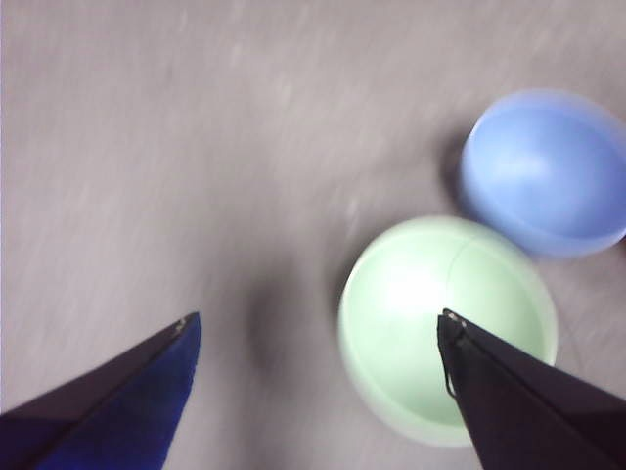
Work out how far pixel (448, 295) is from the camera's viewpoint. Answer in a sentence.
The distance from the camera to pixel (448, 295) comes out to 381 mm.

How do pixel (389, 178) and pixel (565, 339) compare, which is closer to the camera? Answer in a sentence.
Of pixel (389, 178) and pixel (565, 339), the camera is closer to pixel (565, 339).

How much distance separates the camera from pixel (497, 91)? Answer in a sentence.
Relative to the camera, pixel (497, 91) sits at a depth of 514 mm.

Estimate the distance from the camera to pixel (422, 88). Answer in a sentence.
As far as I can tell, pixel (422, 88) is 515 mm from the camera.

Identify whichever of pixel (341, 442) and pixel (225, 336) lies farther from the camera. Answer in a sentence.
Seen from the camera, of pixel (341, 442) and pixel (225, 336) the further one is pixel (225, 336).

